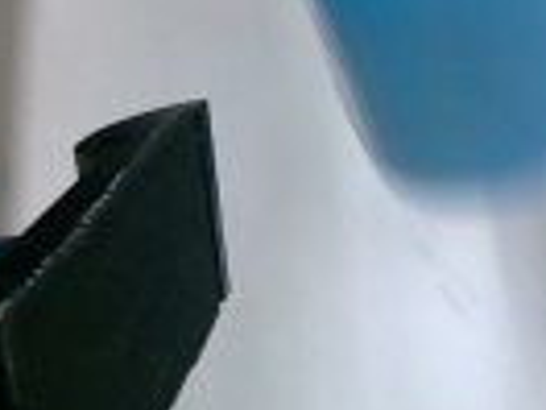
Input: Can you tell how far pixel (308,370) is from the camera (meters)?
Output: Roughly 0.242m
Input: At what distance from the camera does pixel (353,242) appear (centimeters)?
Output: Roughly 25.3cm
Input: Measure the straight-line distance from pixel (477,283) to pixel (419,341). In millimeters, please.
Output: Roughly 21mm
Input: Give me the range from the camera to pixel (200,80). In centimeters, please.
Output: Roughly 29.3cm
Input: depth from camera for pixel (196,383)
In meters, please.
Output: Roughly 0.250m
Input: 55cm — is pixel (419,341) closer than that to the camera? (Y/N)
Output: Y
